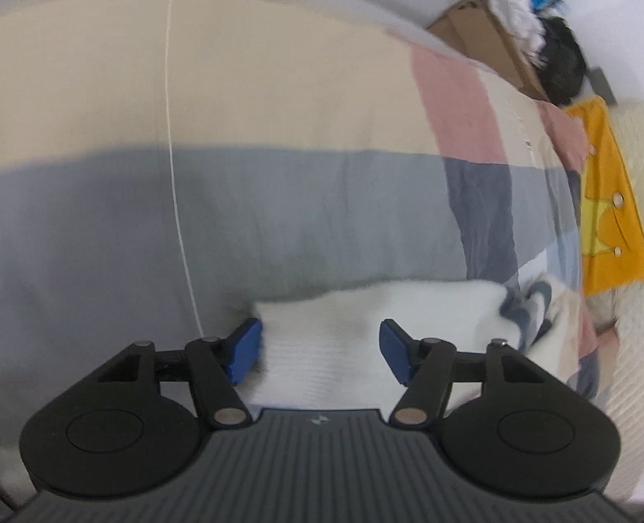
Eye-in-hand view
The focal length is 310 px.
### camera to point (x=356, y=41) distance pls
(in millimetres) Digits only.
294

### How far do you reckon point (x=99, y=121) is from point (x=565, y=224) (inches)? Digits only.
38.3

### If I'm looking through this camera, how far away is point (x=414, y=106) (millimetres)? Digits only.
336

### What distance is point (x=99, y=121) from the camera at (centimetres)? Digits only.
15.1

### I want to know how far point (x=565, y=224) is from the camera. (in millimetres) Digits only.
661

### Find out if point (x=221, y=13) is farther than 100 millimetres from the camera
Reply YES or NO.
YES.

